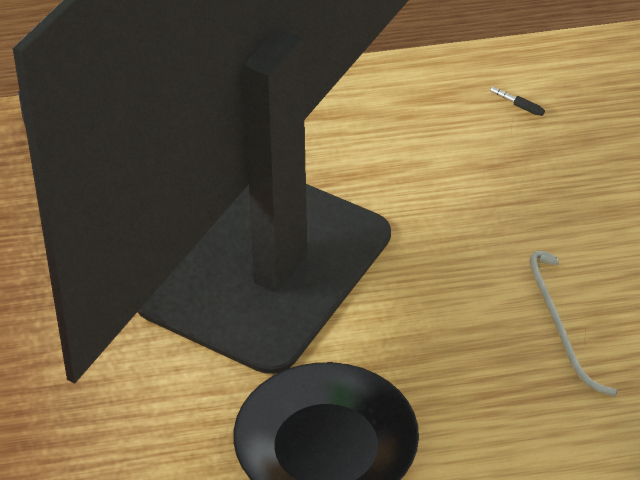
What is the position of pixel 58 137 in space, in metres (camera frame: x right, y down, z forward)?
(-0.188, -0.074, 1.414)

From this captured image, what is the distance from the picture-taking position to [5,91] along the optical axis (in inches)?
125.80

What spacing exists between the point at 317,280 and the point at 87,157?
1.372ft

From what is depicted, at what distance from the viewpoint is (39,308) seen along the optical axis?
1825mm

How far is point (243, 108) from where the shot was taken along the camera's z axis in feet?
5.480

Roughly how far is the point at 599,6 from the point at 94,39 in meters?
2.036

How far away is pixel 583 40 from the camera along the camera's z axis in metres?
2.074

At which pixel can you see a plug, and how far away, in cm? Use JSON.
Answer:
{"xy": [520, 102], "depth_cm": 199.6}

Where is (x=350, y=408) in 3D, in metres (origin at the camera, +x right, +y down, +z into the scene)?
(0.027, 0.148, 1.736)

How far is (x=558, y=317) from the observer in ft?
5.913

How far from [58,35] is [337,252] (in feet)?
1.818

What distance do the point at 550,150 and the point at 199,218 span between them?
0.443 m

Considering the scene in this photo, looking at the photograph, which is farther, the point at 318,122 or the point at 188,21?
the point at 318,122

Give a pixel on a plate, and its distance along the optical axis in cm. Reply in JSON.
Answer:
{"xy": [326, 426], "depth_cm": 172.3}

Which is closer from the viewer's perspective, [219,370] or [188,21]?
[188,21]

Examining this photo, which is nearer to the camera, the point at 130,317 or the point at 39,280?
the point at 130,317

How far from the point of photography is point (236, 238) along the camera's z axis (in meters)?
1.870

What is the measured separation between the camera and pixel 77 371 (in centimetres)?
158.2

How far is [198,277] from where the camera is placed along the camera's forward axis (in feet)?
6.024
